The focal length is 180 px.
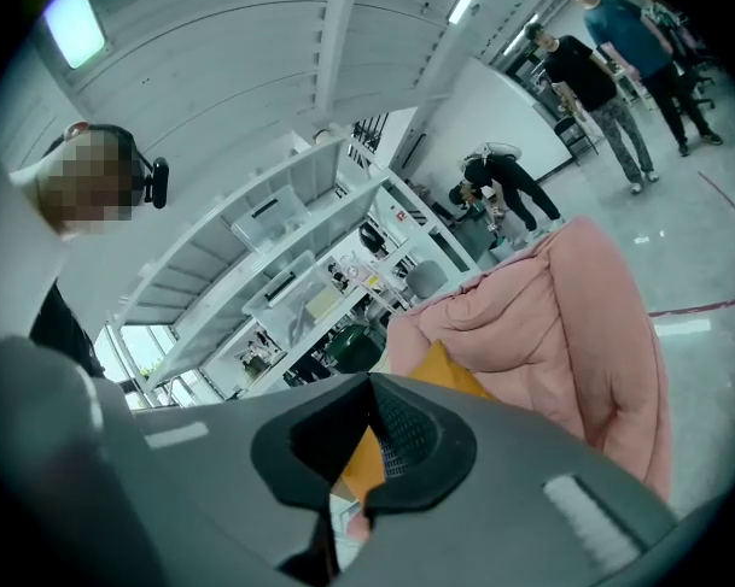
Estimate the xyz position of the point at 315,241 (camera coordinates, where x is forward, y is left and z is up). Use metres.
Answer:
(1.131, 0.338, 0.336)

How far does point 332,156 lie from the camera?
3.659 feet

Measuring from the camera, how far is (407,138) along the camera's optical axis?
10.842 ft

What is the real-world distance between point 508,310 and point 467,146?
4578mm

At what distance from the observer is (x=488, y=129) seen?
8.000 feet

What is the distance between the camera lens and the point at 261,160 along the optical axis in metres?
1.435

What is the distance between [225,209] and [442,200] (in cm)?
501.5

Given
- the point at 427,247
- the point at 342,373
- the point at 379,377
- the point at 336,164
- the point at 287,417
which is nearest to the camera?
the point at 287,417

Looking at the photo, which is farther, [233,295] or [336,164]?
[336,164]

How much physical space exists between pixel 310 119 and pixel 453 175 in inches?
143.99

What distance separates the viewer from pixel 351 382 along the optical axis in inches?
3.84

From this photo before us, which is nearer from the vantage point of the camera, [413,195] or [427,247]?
[413,195]

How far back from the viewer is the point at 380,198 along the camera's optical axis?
1483 millimetres

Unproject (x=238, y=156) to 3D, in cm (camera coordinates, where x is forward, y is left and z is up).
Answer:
(124.0, 122.9, 128.1)

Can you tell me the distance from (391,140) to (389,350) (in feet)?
14.582

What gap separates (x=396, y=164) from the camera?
4126 millimetres

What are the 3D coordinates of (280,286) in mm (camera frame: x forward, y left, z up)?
(764, 385, 30)

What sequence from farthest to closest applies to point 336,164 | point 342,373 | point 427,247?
point 427,247 → point 336,164 → point 342,373

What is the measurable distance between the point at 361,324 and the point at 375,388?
0.993 m

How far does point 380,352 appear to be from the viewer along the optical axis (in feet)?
3.406

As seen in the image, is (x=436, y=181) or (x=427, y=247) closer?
(x=427, y=247)

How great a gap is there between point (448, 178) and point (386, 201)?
3631 mm

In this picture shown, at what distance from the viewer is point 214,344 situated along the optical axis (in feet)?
3.656
